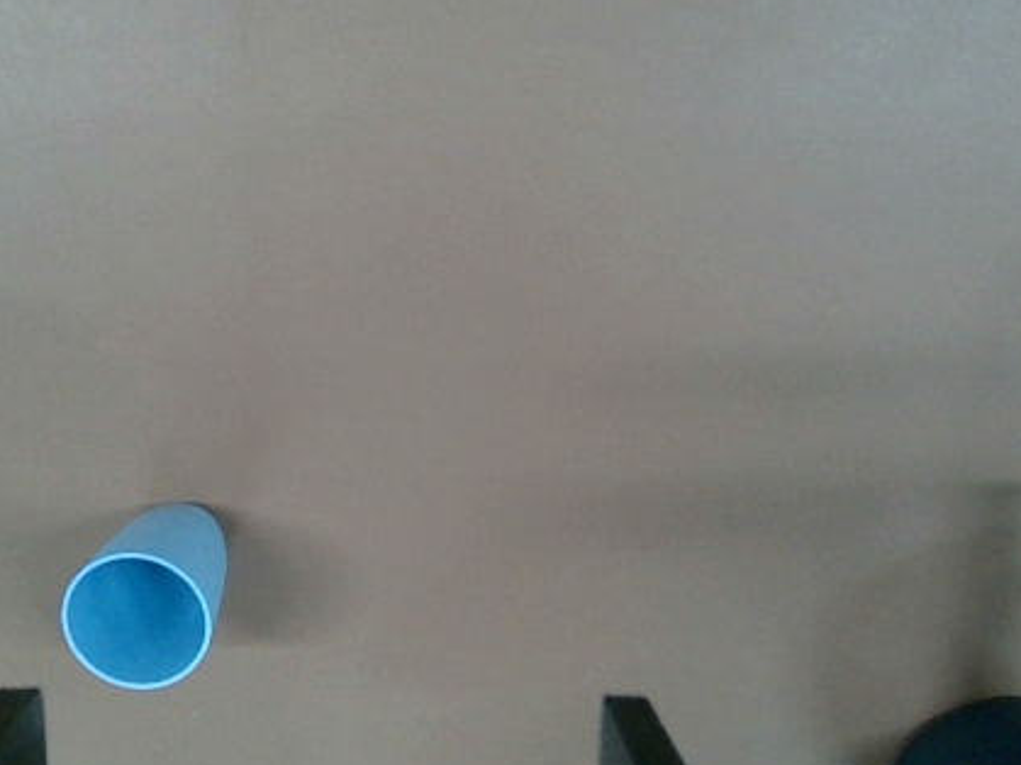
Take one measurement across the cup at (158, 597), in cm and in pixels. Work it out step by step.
True size ≈ 10.4 cm
Edges: (87, 669), (221, 535)
Size in the image = √((221 − 87)² + (669 − 535)²) = 190 px
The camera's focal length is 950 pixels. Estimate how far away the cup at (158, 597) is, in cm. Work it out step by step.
Depth = focal length × true size ÷ size in the image = 950 × 10.4 ÷ 190 = 52.0 cm
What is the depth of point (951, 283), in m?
0.550
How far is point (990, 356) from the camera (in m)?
0.559
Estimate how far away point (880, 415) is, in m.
0.568
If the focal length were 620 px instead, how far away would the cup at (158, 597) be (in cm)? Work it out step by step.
Depth = focal length × true size ÷ size in the image = 620 × 10.4 ÷ 190 = 33.9 cm
